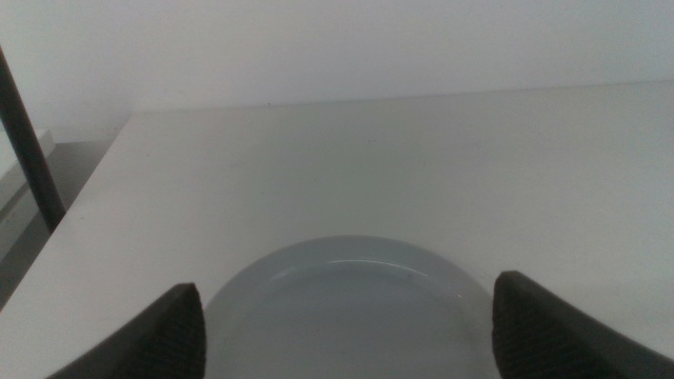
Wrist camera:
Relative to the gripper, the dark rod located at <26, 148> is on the left.
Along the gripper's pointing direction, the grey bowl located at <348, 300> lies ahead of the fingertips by seven inches.
